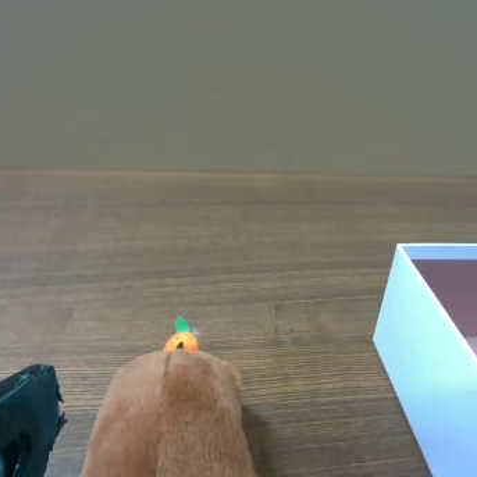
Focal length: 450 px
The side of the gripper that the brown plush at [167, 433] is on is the left.
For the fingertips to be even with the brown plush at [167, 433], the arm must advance 0.06 meters.
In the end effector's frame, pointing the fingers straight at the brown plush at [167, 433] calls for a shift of 0.04 meters to the left and 0.08 meters down.
